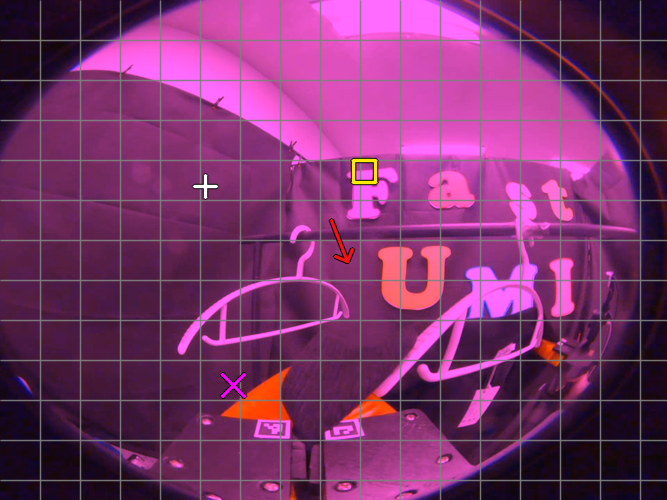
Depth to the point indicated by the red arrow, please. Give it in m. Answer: approx. 1.058 meters
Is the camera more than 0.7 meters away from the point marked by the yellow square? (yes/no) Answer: yes
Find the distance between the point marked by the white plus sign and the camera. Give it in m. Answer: approx. 0.825 meters
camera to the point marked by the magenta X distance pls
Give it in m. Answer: approx. 0.795 meters
